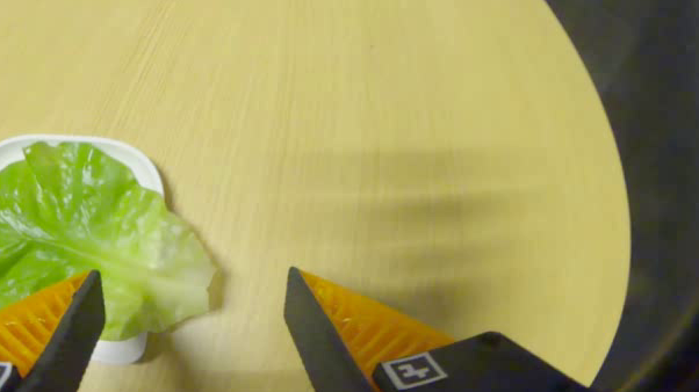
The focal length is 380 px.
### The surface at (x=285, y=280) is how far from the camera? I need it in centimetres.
About 20.8 cm from the camera.

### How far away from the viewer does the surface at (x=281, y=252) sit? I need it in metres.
Looks like 0.214 m.

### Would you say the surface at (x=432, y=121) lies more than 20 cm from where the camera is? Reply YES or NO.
YES.

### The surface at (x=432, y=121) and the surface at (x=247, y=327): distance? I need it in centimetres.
approx 21.2 cm

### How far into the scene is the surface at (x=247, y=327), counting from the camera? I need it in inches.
About 7.5 in.

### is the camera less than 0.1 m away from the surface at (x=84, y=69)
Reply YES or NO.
NO.

